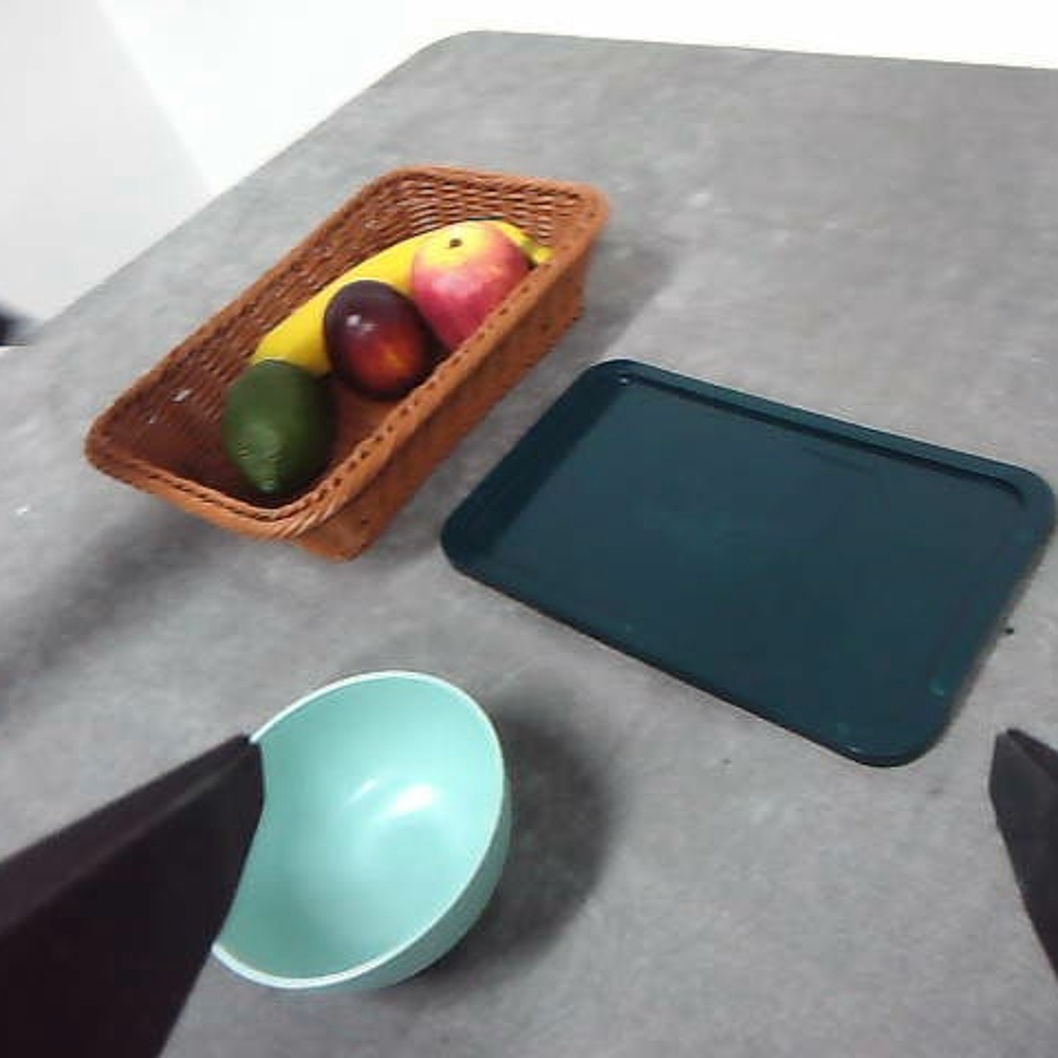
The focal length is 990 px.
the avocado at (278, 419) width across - 2.2 inches
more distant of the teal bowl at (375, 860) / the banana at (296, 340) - the banana
